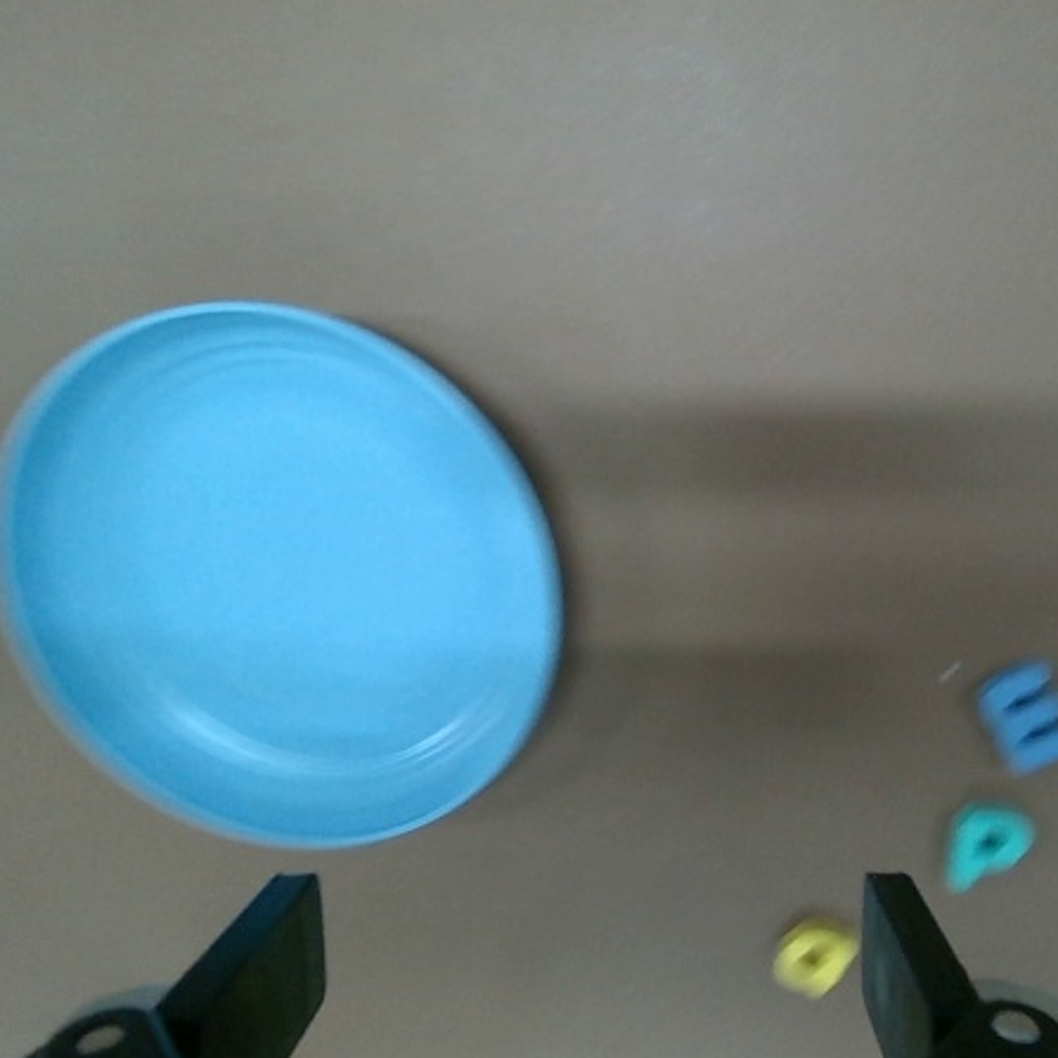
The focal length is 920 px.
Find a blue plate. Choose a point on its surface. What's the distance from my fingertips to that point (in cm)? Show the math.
Where the fingertips would meet: pixel (595, 894), depth ≈ 16.4 cm
Blue plate: pixel (275, 583), depth ≈ 33.4 cm
Forward = object depth - fingertip depth = 33.4 - 16.4 = 17.0 cm
Right of the fingertips ≈ -12.8 cm
Down from the fingertips ≈ -4.9 cm
Total distance = sqrt(forward^2 + right^2 + down^2) = sqrt(17.0^2 + (-12.8)^2 + (-4.9)^2) = 21.8 cm
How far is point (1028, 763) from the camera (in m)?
0.333
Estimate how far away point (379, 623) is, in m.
0.335
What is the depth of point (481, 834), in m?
0.366
